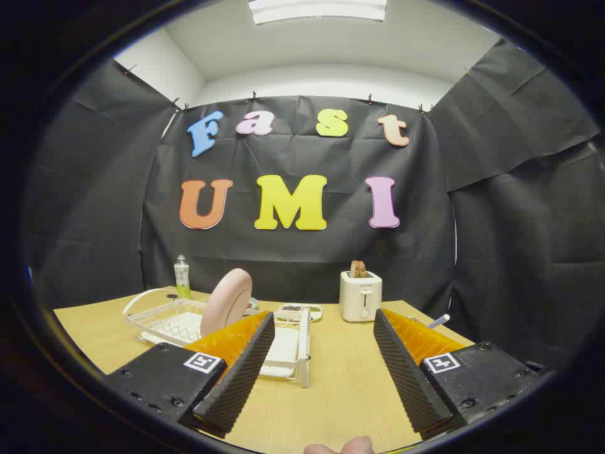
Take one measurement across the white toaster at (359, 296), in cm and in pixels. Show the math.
True span ≈ 13.3 cm
Endpoints: (339, 296), (381, 296)
Span in pixels = 381 - 339 = 42 px
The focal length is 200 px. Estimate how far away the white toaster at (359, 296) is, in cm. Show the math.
Depth = focal length · true span / span in pixels = 200 · 13.3 / 42 = 63.3 cm
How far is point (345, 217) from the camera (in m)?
0.994
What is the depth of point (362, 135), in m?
1.076
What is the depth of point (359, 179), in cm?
103.4
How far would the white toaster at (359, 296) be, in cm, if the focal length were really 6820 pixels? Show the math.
Depth = focal length · true span / span in pixels = 6820 · 13.3 / 42 = 2159.7 cm
